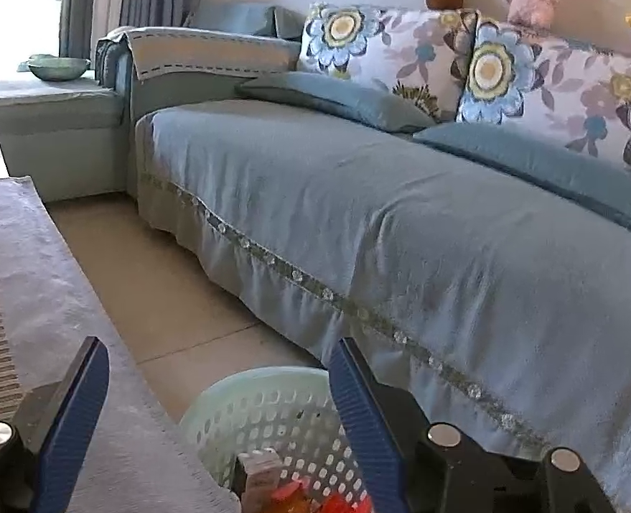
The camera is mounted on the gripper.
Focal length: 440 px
**Can you tell how far the surface at [117, 187] is from the camera?
a: 106.1 centimeters
b: 150.2 centimeters
c: 212.6 centimeters
d: 75.0 centimeters**
b

**Tell me the distance between the surface at [331, 487] and the surface at [11, 400].
a: 47.2 centimeters
b: 88.9 centimeters**
a

**Measure the surface at [421, 174] to the surface at [413, 319], straight line.
a: 27.5 centimeters
b: 44.0 centimeters**
a

**Which one is more distant from the lens: the surface at [26, 187] or the surface at [11, 400]?
a: the surface at [26, 187]
b: the surface at [11, 400]**
a

**ok so the surface at [421, 174] and the surface at [432, 221], which one is further away from the camera in this shot
a: the surface at [432, 221]
b: the surface at [421, 174]**
b

**Can you tell how far the surface at [331, 487] is from the camera?
a: 238.0 centimeters
b: 92.1 centimeters
c: 57.3 centimeters
d: 148.0 centimeters**
c

